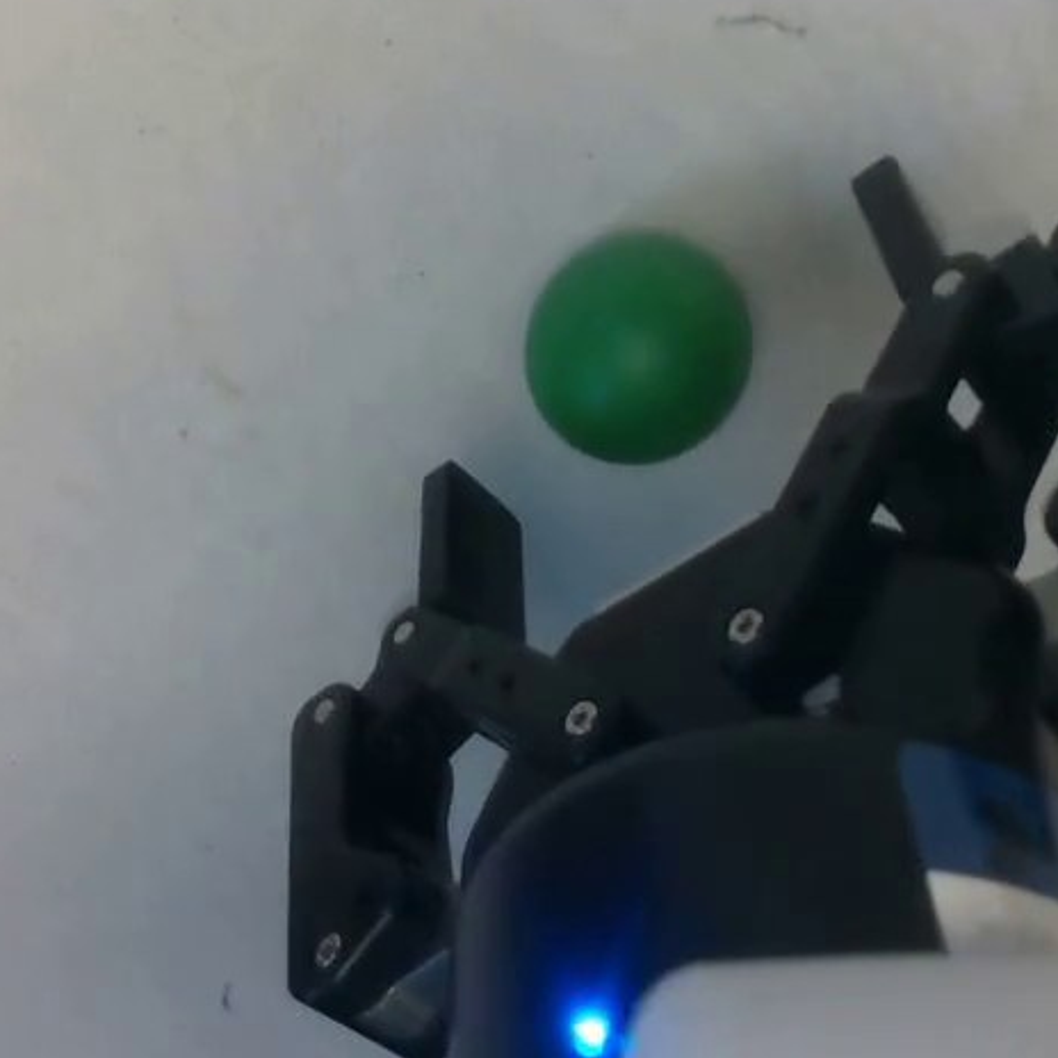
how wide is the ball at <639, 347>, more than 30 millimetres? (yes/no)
Yes.
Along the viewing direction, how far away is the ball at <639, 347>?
About 251 millimetres.
